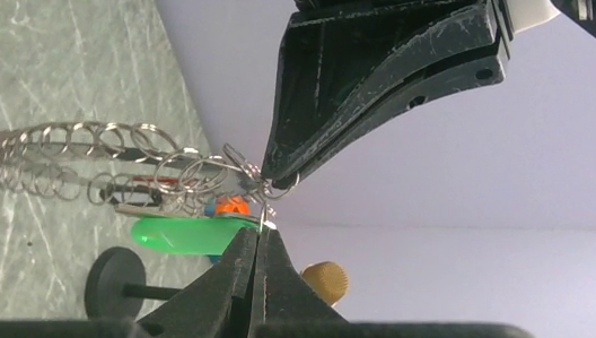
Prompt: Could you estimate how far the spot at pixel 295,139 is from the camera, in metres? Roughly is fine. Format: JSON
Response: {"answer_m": 0.24}

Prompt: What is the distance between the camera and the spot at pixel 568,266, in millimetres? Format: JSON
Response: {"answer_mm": 866}

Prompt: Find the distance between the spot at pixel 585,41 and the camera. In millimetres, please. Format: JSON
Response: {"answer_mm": 679}

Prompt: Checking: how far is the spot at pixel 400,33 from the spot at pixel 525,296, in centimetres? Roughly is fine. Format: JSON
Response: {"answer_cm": 75}

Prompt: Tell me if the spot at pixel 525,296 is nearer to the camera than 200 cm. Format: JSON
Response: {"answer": true}

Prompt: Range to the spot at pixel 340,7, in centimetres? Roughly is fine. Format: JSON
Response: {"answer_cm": 24}

